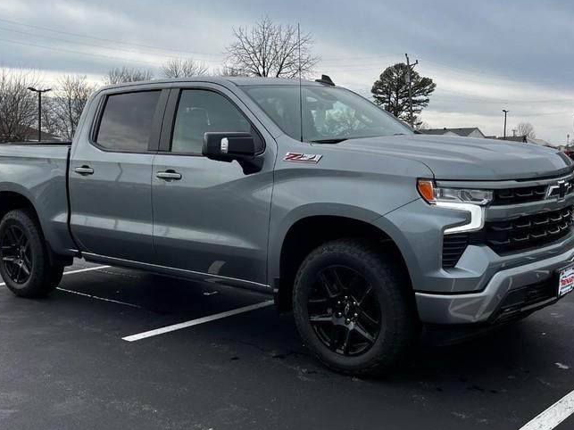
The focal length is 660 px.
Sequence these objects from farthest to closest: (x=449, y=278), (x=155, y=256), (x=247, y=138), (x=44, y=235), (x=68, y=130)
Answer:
(x=68, y=130) > (x=44, y=235) > (x=155, y=256) > (x=247, y=138) > (x=449, y=278)

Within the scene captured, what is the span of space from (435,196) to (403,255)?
38 centimetres

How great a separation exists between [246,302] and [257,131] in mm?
2173

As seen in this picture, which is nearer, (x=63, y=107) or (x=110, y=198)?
(x=110, y=198)

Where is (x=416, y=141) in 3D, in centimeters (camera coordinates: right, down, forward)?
(85, -48, 435)

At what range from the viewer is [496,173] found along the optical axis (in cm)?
374

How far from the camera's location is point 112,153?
5399 mm

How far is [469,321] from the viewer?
3.64 m

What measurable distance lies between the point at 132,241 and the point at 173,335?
81 centimetres

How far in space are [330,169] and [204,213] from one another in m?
1.10

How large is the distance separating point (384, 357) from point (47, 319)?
3146mm

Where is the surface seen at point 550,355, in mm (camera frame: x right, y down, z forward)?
(1799, 961, 4528)

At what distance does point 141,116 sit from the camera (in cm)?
539

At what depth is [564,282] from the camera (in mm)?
4102

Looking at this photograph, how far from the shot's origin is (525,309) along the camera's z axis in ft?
12.7

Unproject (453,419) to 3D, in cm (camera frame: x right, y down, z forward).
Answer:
(88, 108, 350)

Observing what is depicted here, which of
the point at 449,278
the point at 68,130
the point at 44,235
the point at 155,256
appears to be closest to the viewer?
the point at 449,278

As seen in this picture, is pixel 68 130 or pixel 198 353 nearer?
pixel 198 353

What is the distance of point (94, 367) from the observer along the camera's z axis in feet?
14.3

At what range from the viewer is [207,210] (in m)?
4.67

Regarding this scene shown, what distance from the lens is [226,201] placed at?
14.9ft

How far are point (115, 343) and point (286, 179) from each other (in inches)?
73.1

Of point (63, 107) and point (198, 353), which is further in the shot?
point (63, 107)
